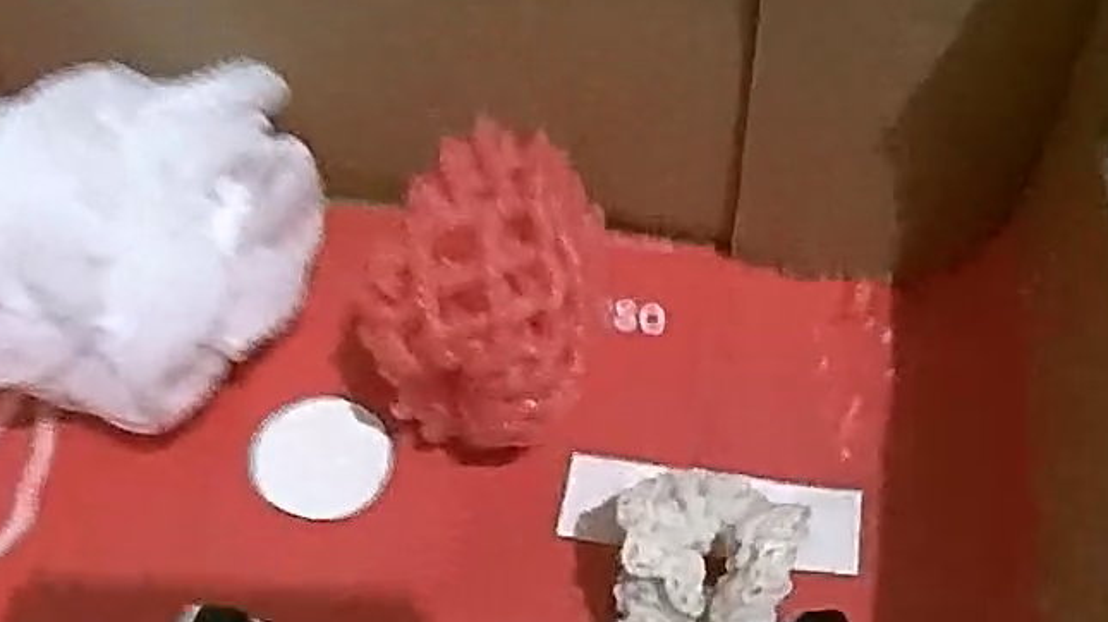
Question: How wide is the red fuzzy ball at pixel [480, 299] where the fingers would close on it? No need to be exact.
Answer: 4 cm.

